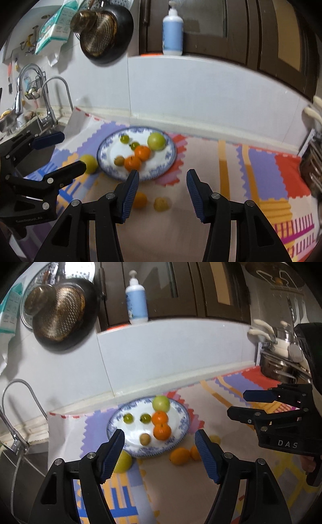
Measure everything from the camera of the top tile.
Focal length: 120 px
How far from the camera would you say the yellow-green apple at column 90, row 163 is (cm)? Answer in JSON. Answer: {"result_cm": 24.6}
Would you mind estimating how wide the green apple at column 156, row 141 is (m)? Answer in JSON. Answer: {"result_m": 0.050}
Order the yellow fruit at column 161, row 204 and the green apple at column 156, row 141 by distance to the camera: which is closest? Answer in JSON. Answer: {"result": "yellow fruit"}
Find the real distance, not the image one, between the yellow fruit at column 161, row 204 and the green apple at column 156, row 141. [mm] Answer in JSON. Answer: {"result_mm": 162}
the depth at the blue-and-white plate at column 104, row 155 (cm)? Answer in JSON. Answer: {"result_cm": 30.8}
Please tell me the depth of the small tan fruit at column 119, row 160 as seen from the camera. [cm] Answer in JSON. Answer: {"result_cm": 27.9}
